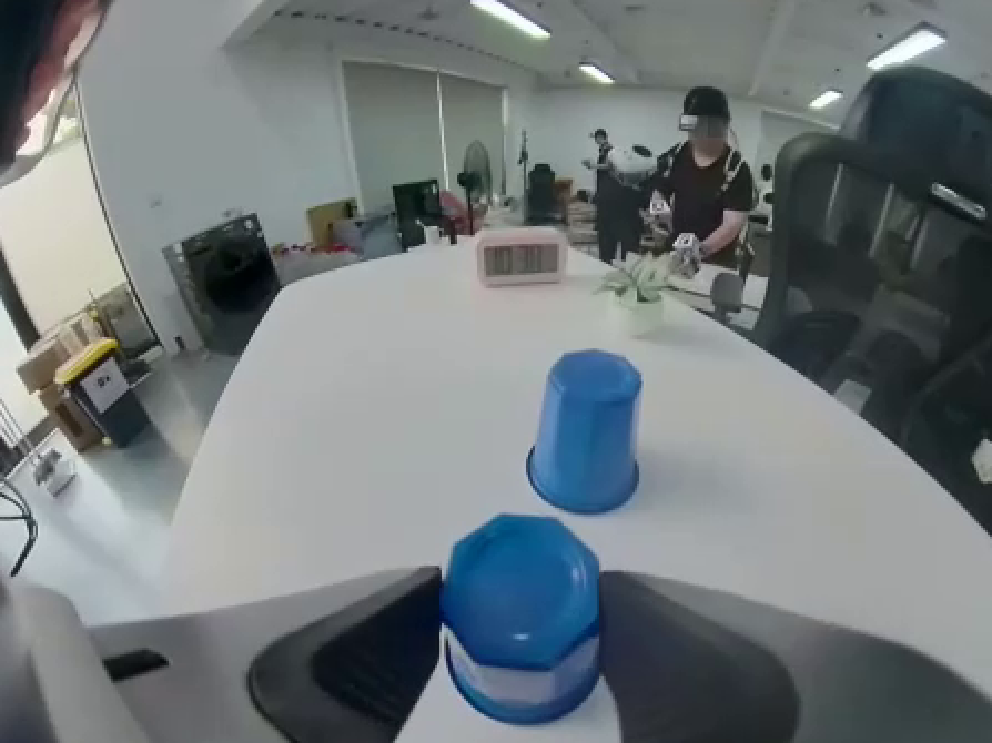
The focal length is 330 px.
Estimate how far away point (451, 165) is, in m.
4.155
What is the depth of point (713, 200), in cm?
121.7
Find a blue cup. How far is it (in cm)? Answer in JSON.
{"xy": [582, 469], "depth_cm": 17.3}
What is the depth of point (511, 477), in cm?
21.2
